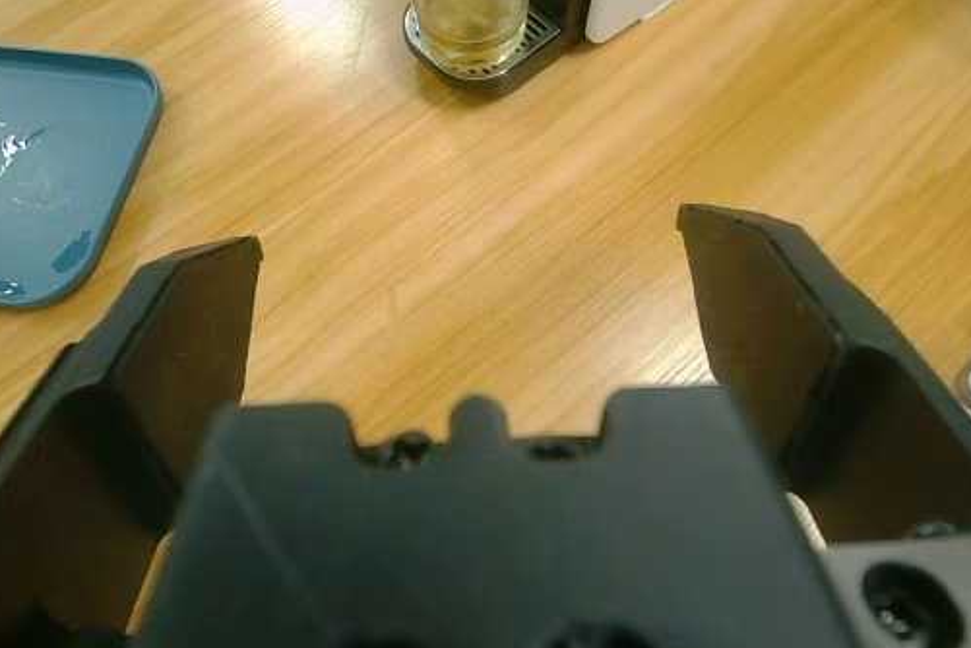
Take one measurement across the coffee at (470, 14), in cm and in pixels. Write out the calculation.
Real span ≈ 5.7 cm
Edge pixels: (422, 19), (524, 9)
Span in pixels = sqrt((524 - 422)^2 + (19 - 9)^2) = 102 px
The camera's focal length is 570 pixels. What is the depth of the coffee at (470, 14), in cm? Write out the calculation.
Distance = focal length * real span / span in pixels = 570 * 5.7 / 102 = 31.9 cm
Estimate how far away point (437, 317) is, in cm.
31.0
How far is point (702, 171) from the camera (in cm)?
33.9
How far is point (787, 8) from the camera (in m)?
0.38
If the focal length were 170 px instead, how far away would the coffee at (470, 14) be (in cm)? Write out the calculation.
Distance = focal length * real span / span in pixels = 170 * 5.7 / 102 = 9.5 cm
